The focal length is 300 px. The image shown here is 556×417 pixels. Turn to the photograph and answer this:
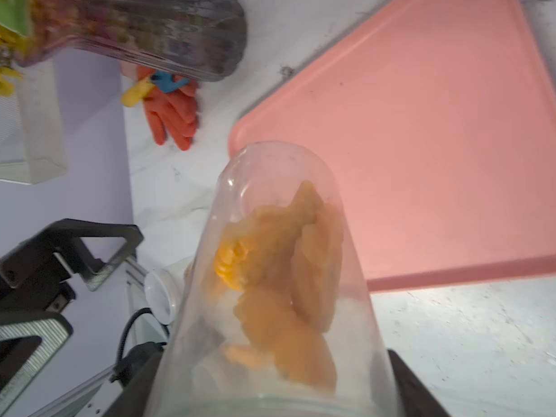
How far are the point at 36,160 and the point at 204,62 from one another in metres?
0.285

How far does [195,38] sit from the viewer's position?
0.315 m

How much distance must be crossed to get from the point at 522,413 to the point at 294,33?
1.249 feet

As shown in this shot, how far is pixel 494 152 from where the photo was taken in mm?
228

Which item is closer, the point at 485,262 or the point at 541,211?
the point at 541,211

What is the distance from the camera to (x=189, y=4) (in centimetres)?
30.0

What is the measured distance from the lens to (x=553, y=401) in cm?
24.6

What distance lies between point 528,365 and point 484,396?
0.049m

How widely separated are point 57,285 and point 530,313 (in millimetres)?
385

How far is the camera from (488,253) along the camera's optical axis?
0.246 m

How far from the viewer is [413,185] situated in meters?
0.270

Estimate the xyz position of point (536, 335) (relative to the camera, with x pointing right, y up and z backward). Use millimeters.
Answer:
(198, -90, -242)

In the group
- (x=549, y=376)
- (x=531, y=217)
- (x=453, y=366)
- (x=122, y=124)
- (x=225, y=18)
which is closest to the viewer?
(x=531, y=217)

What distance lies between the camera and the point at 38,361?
0.578 feet

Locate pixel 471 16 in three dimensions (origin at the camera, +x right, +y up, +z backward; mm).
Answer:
(140, 130, -217)

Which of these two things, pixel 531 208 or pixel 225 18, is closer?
pixel 531 208

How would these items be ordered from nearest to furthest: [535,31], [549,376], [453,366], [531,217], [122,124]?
[535,31] → [531,217] → [549,376] → [453,366] → [122,124]

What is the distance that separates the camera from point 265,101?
339 millimetres

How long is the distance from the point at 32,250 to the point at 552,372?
1.359 ft

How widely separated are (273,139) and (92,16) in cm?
20.2

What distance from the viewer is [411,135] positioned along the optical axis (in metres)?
0.261

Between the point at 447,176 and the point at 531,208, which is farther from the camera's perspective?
the point at 447,176

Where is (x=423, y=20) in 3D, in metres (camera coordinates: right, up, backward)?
(0.114, 0.138, -0.236)
